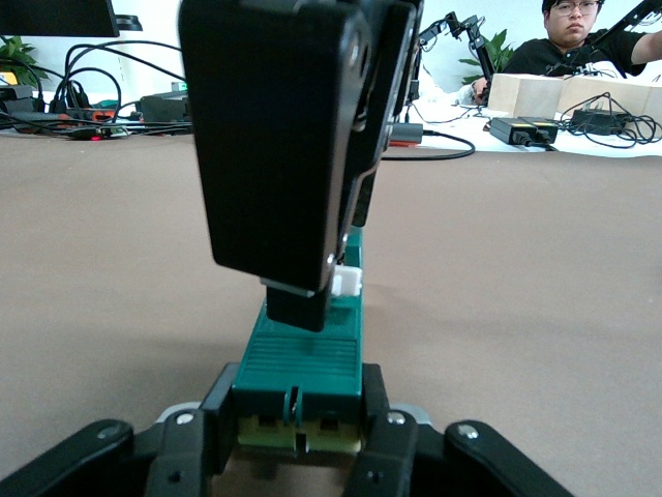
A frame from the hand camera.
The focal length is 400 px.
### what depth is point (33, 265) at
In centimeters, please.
25.9 cm.

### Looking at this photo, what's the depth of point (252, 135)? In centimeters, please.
8.9 cm.

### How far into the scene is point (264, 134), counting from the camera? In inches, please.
3.5 in.

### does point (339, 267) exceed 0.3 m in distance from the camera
No.

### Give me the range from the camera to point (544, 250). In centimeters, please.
29.5 cm.

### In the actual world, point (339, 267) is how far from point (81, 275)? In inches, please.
7.4 in.

